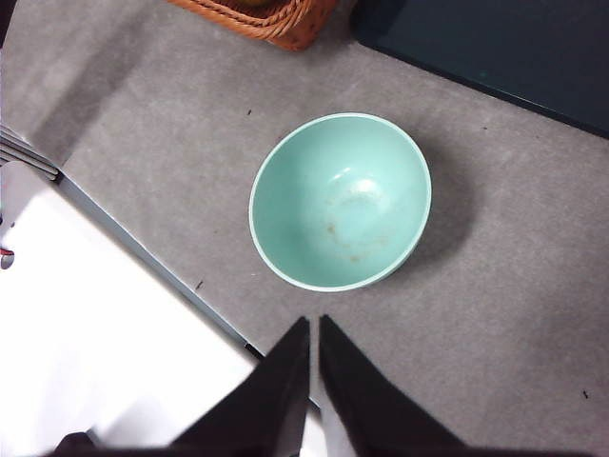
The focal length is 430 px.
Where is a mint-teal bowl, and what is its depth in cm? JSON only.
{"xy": [340, 200], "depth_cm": 32.7}
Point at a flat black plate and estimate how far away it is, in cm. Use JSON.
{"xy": [495, 49], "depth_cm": 31.9}
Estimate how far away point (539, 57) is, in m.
0.305
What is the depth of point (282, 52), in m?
0.392
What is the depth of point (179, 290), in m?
0.363
